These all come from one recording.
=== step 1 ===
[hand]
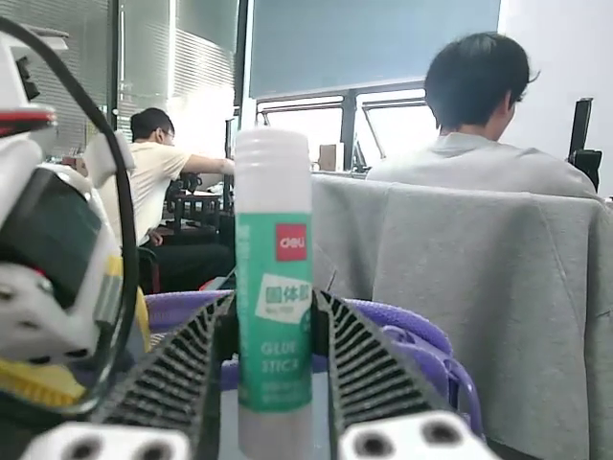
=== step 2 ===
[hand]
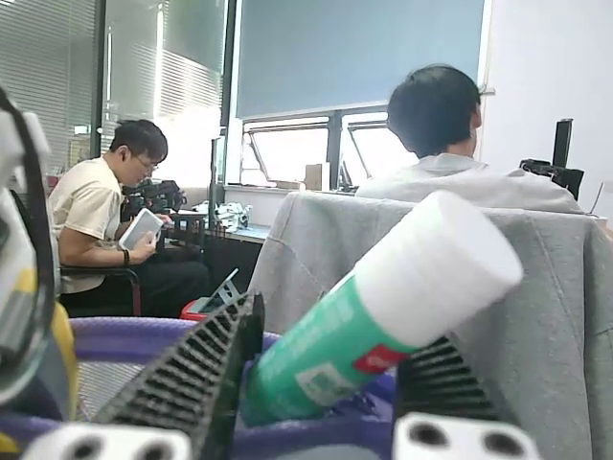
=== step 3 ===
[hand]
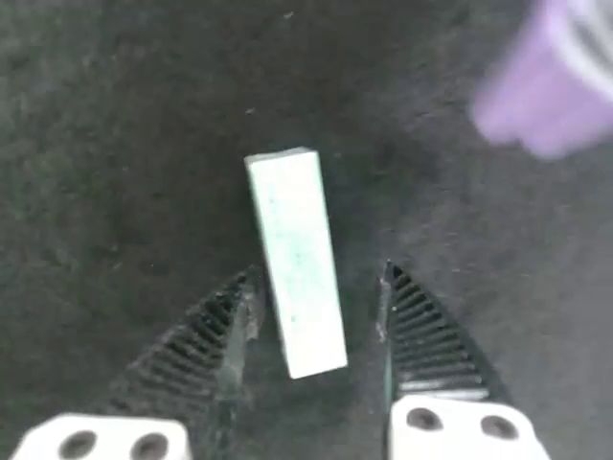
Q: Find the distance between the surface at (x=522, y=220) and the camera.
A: 14.3 centimeters
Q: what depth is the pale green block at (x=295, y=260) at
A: 12.2 centimeters
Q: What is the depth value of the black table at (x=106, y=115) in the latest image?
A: 11.7 centimeters
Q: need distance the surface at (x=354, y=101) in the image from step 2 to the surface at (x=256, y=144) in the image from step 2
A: 97.1 centimeters
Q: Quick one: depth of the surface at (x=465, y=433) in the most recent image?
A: 7.6 centimeters
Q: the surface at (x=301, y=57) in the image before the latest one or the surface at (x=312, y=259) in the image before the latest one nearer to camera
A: the surface at (x=312, y=259) in the image before the latest one
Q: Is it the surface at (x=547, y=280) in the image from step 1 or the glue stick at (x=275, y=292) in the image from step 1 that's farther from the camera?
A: the surface at (x=547, y=280) in the image from step 1
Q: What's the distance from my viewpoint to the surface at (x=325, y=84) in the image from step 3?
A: 12.3 centimeters
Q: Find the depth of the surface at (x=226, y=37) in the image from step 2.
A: 376.8 centimeters
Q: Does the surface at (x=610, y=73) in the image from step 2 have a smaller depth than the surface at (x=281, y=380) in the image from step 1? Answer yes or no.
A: no
